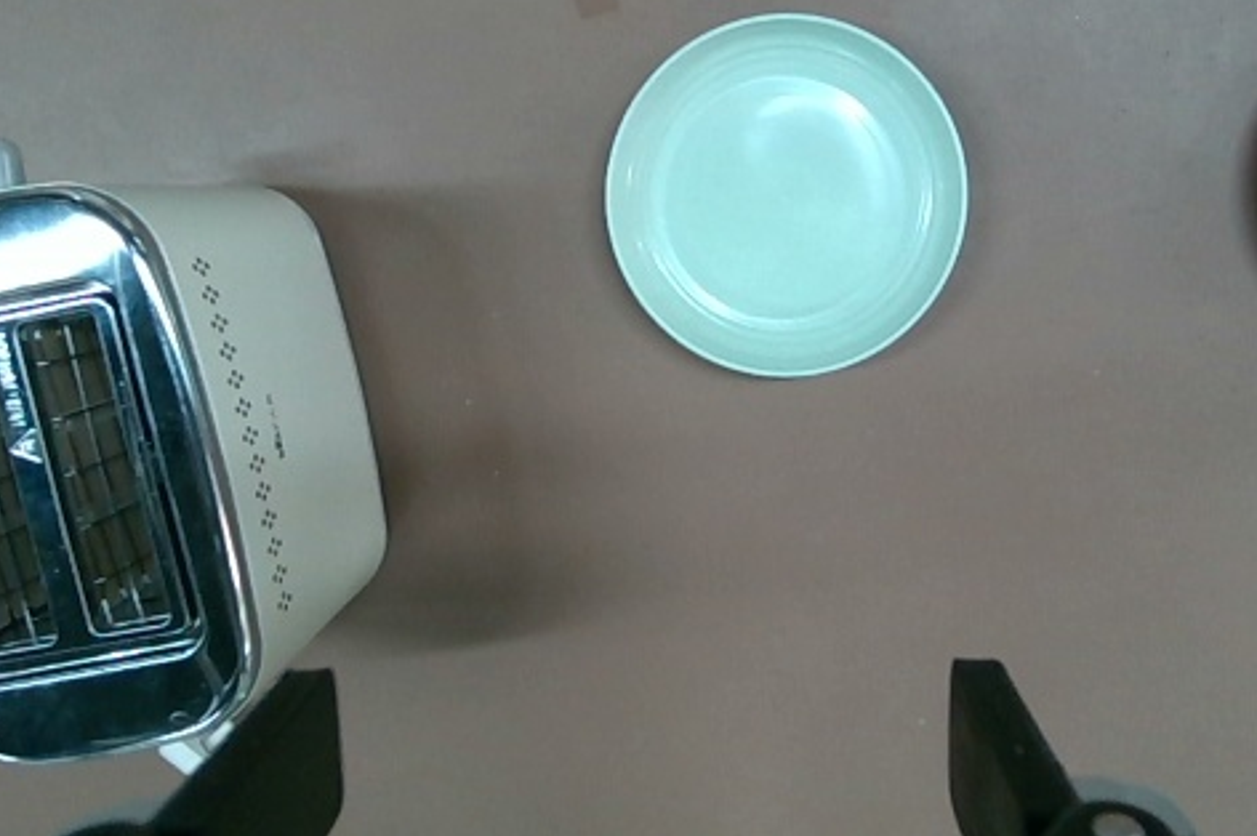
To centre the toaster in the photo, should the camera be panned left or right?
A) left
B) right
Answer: A)
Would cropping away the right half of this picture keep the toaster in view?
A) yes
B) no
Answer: A)
